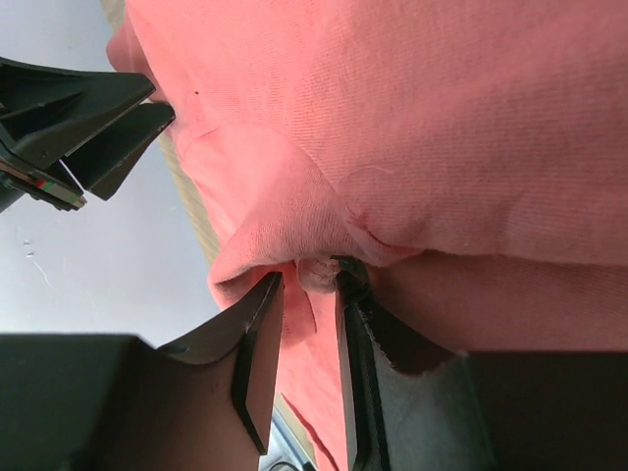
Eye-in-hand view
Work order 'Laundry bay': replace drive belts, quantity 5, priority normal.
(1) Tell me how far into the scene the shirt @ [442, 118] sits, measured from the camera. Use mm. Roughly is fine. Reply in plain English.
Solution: It's 66 mm away.
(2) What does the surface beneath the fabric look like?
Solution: A pale, smooth surface
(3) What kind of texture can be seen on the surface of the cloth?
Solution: It has a fine, ribbed knit texture.
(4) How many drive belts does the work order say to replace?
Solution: The work order says to replace 5 drive belts.
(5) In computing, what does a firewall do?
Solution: It monitors network traffic and blocks connections that its rules don't allow.
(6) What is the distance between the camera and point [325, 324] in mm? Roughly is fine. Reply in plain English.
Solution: Its depth is about 183 mm.
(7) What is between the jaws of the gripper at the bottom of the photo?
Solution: A fold of pinkish-coral fabric is between the jaws.
